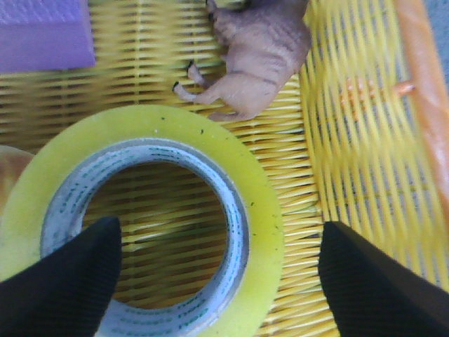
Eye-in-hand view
If this shot were printed on clear film and looked at from the back, would the tape @ (144, 221) appear on the left or right of the tan toy animal @ (256, 53)?
A: left
B: right
Answer: B
A tool is carried from the tan toy animal @ (256, 53) straight over to the purple cube @ (44, 31). Does it head left or right in the picture?
A: right
B: left
Answer: B
Wedging a spacer between the tape @ (144, 221) and the purple cube @ (44, 31), should it be placed just right or left of the tape @ (144, 221) in the image?
A: left
B: right
Answer: A
Were the photo reflected across its vertical midline, where would the yellow basket @ (351, 147) end up, left or right?
A: right
B: left
Answer: B
